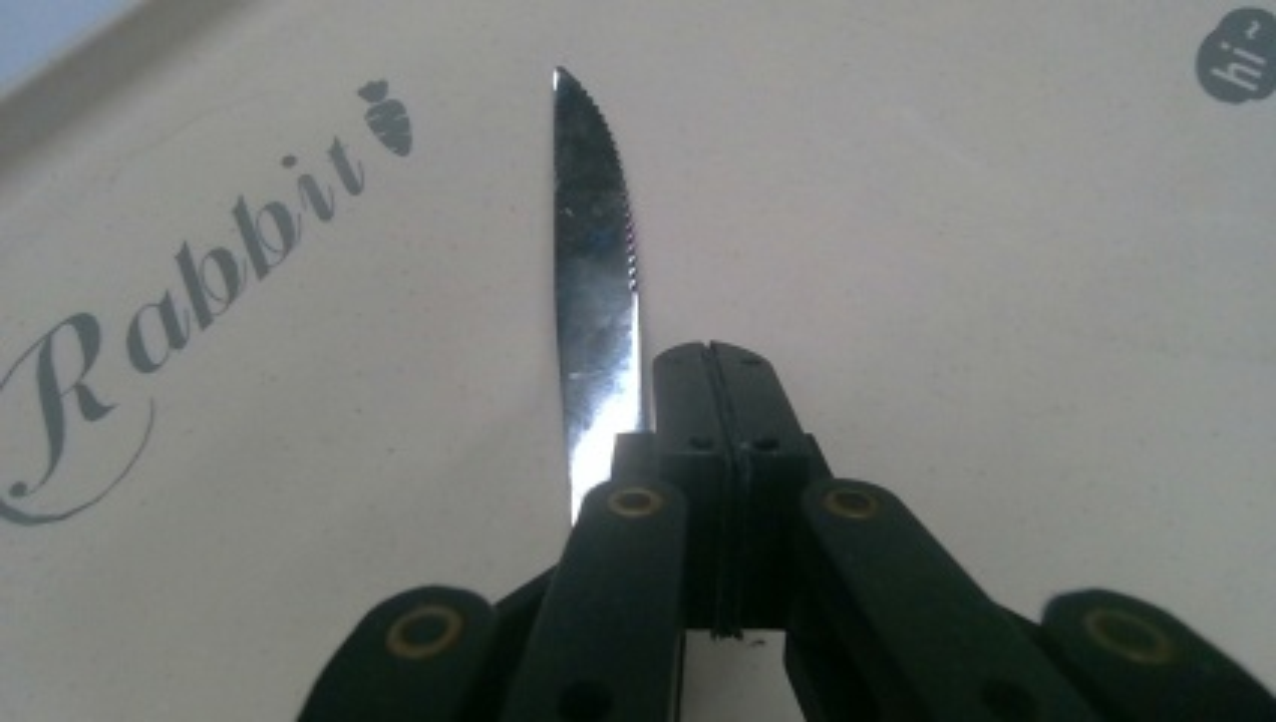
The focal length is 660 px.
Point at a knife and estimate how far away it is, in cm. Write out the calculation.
Position in the image: (597, 263)
Endpoints: (554, 295), (635, 290)
Apparent span = √((635 - 554)² + (295 - 290)²) = 81 px
Real span ≈ 1.5 cm
Distance from the camera = focal length × real span / apparent span = 660 × 1.5 / 81 = 12.2 cm
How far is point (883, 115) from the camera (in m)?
0.141
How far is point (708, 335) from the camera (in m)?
0.120
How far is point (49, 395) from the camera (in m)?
0.114
